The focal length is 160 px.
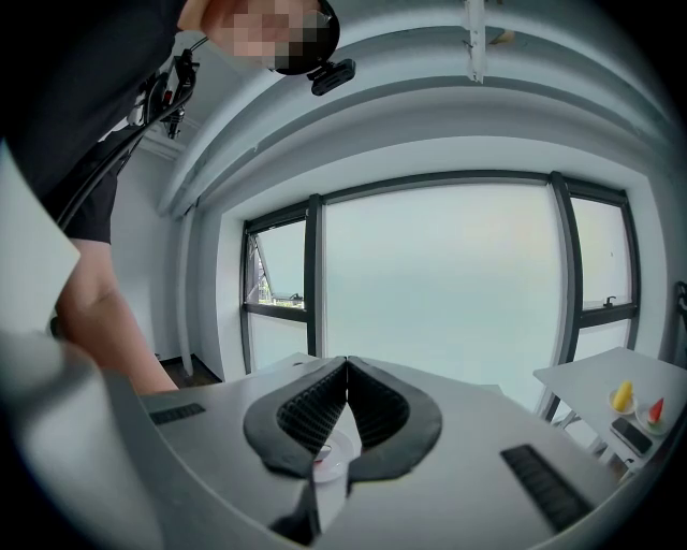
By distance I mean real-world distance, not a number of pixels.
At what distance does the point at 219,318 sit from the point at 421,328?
1.656 metres

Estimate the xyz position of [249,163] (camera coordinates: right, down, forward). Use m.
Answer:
(-0.712, -0.831, 0.977)

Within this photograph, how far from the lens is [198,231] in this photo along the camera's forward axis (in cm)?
155.2

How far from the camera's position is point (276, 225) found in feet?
4.329

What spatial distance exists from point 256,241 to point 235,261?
295mm

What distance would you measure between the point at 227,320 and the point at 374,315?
4.482 ft

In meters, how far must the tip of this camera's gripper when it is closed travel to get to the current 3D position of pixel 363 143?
0.917

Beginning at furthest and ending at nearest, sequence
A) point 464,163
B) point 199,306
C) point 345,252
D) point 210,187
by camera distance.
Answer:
1. point 199,306
2. point 210,187
3. point 345,252
4. point 464,163

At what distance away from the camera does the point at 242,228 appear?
1471 millimetres

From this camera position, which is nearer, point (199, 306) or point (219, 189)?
point (219, 189)

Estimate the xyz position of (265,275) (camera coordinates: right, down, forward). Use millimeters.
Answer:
(-856, 12, 1663)

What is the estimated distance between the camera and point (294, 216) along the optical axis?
3.997 ft

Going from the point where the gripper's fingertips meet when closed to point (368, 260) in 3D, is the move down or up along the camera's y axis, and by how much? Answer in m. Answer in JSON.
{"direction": "up", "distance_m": 0.141}

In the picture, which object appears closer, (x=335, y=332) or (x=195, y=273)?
(x=335, y=332)

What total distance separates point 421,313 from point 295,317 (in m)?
0.852

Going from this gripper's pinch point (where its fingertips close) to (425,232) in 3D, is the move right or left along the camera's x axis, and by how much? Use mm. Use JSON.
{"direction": "right", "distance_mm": 479}

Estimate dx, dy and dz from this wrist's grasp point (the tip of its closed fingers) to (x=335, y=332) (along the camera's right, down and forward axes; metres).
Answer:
(-0.056, 0.356, 0.999)

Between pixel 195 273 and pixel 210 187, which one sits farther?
pixel 195 273

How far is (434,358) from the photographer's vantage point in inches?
32.46

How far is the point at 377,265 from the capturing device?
0.991 m

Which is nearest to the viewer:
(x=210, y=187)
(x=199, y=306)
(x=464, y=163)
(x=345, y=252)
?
(x=464, y=163)

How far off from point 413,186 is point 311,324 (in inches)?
43.96

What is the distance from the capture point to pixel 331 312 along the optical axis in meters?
1.123

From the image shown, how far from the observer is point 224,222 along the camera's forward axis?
130.7 cm

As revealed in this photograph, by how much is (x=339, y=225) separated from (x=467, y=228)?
0.806 m

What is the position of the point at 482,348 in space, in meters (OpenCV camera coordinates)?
(0.785, 0.422, 0.710)

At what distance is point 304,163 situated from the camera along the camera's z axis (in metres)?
0.837
